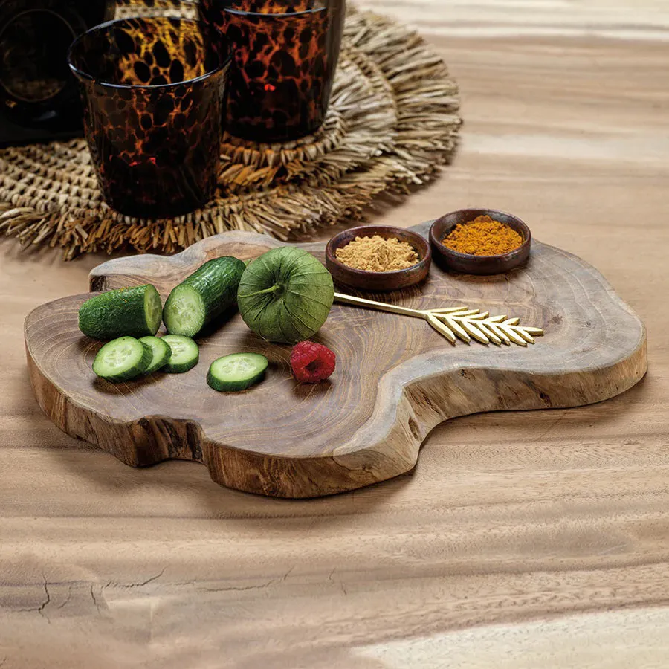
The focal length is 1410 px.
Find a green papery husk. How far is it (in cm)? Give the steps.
Pixel: (288, 300)
Edge pixels: (248, 325), (322, 265)
Span in the image = sqrt((322 - 248)^2 + (325 - 265)^2) = 95 px
Real span ≈ 4.9 cm
Depth = focal length * real span / span in the image = 1410 * 4.9 / 95 = 72.7 cm
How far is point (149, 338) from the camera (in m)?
0.72
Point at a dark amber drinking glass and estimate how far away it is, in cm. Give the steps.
Pixel: (152, 111)
Edge pixels: (143, 18), (163, 216)
Span in the image = sqrt((163 - 143)^2 + (216 - 18)^2) = 199 px
Real span ≈ 11.8 cm
Depth = focal length * real span / span in the image = 1410 * 11.8 / 199 = 83.6 cm
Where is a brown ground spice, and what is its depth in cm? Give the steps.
Pixel: (377, 254)
Edge pixels: (336, 253), (417, 255)
Span in the image = sqrt((417 - 336)^2 + (255 - 253)^2) = 81 px
Real span ≈ 4.5 cm
Depth = focal length * real span / span in the image = 1410 * 4.5 / 81 = 78.3 cm
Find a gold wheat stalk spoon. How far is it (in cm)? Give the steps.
Pixel: (458, 322)
Edge pixels: (334, 297), (540, 336)
Span in the image = sqrt((540 - 334)^2 + (336 - 297)^2) = 210 px
Real span ≈ 11.0 cm
Depth = focal length * real span / span in the image = 1410 * 11.0 / 210 = 73.9 cm
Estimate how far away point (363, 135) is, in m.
0.94
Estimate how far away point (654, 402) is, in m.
0.74
